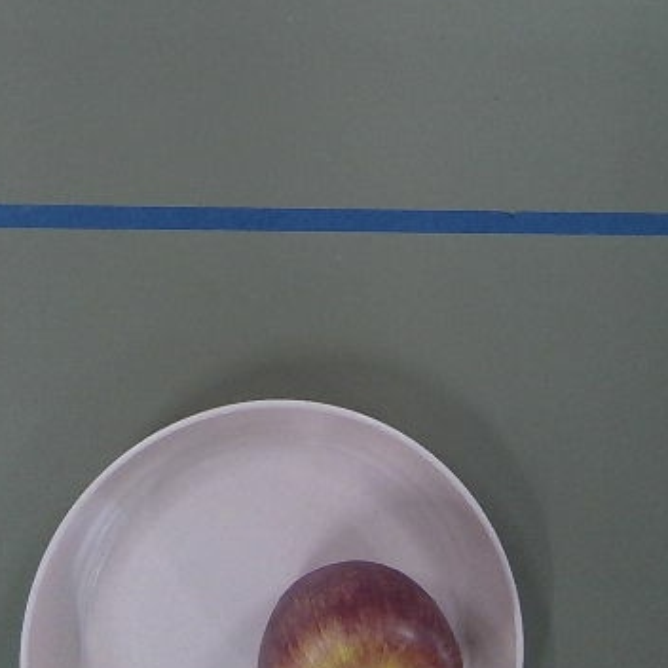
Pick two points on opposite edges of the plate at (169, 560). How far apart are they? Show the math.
True span ≈ 18.0 cm
Edges: (50, 545), (500, 545)
Span in pixels = 500 - 50 = 450 px
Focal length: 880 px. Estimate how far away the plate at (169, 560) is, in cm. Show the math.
Depth = focal length × true span / span in pixels = 880 × 18.0 / 450 = 35.2 cm
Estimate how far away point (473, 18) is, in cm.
39.3
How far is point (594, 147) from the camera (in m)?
0.40
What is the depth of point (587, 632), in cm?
38.6
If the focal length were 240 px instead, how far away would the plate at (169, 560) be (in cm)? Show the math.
Depth = focal length × true span / span in pixels = 240 × 18.0 / 450 = 9.6 cm
